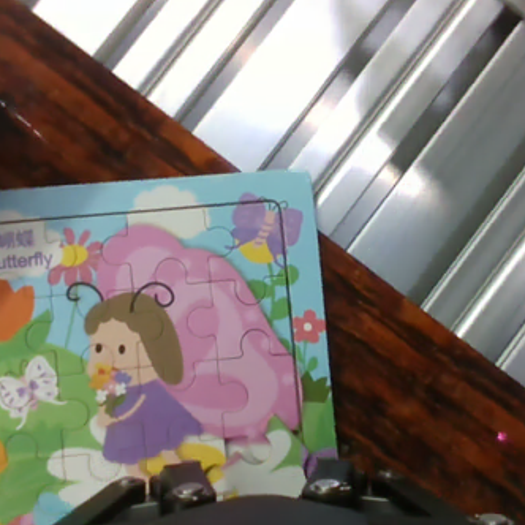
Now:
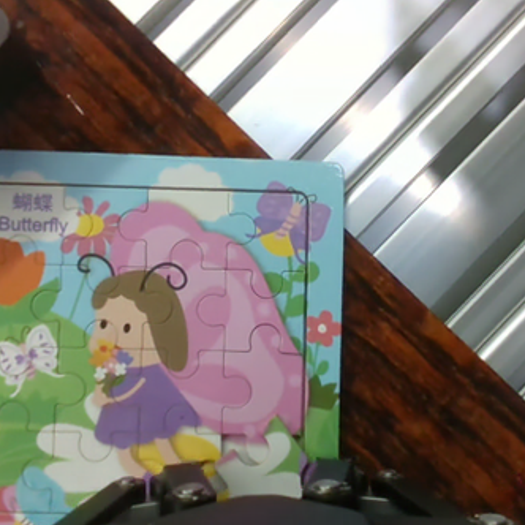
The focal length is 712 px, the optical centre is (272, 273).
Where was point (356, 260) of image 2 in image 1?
[332, 258]
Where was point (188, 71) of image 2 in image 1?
[150, 96]
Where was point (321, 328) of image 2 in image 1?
[307, 326]
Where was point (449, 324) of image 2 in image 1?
[425, 308]
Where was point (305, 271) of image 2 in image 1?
[286, 274]
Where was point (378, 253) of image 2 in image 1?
[352, 248]
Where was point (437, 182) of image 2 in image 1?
[398, 175]
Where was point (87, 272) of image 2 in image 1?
[77, 300]
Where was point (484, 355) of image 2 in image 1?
[461, 331]
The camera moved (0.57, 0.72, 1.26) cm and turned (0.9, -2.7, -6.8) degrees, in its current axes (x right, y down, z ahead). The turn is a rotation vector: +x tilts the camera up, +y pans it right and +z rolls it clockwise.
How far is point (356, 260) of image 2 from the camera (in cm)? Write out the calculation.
Same point in image 1: (332, 258)
Lens distortion: small
Corrected for the turn = (332, 258) rotated by (-0.9, 2.7, 6.8) degrees = (367, 278)
Shift in y = 278 − 260 = 18 px
Pixels from centre = 278 − 273 = 5 px
Depth = (focal length × move down − pixels from centre × move ahead) ÷ shift = (712 × 0.72 − 5 × 1.26) ÷ 18 = (512.64 − 6.3) ÷ 18 = 506.34 ÷ 18 = 28.1 cm
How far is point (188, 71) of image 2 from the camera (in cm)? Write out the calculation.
Same point in image 1: (150, 96)
Lens distortion: small
Corrected for the turn = (150, 96) rotated by (-0.9, 2.7, 6.8) degrees = (205, 98)
Shift in y = 98 − 71 = 27 px
Pixels from centre = 98 − 273 = -175 px
Depth = (focal length × move down − pixels from centre × move ahead) ÷ shift = (712 × 0.72 − (-175) × 1.26) ÷ 27 = (512.64 − (-220.5)) ÷ 27 = 733.14 ÷ 27 = 27.2 cm
